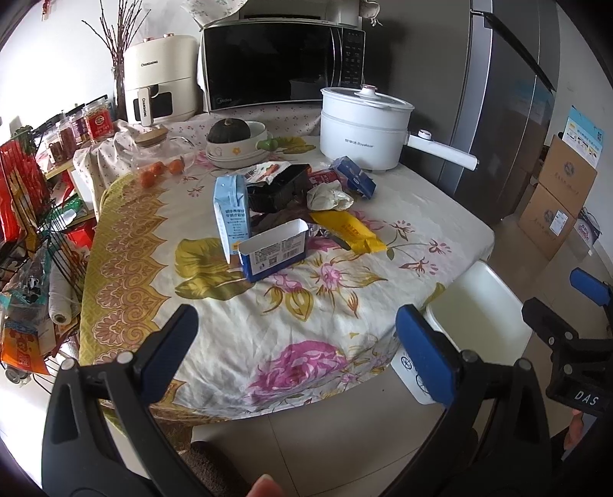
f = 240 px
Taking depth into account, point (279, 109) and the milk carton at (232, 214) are 0.49 m apart.
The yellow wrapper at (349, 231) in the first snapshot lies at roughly 0.35 m from the camera.
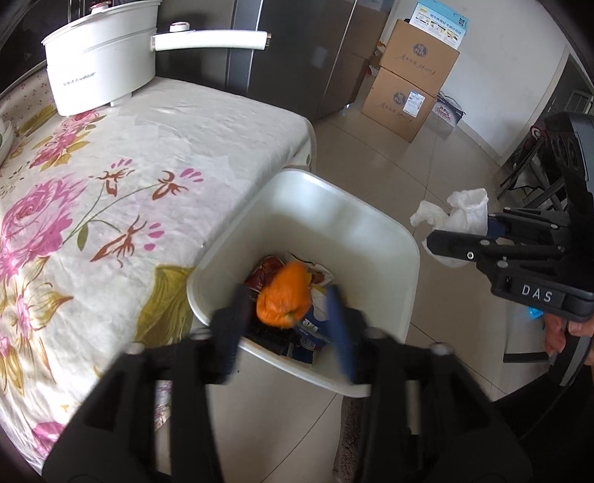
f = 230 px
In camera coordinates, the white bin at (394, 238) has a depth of 0.29 m.
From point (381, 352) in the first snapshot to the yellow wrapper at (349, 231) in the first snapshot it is 0.19 m.
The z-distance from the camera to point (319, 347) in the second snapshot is 0.37 m.
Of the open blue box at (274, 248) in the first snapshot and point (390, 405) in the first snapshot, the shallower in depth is the open blue box at (274, 248) in the first snapshot.
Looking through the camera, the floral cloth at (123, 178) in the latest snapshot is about 0.17 m away.
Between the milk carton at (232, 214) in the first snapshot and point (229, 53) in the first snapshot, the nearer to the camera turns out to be the milk carton at (232, 214) in the first snapshot.
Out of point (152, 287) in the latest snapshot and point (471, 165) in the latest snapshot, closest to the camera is point (152, 287) in the latest snapshot.
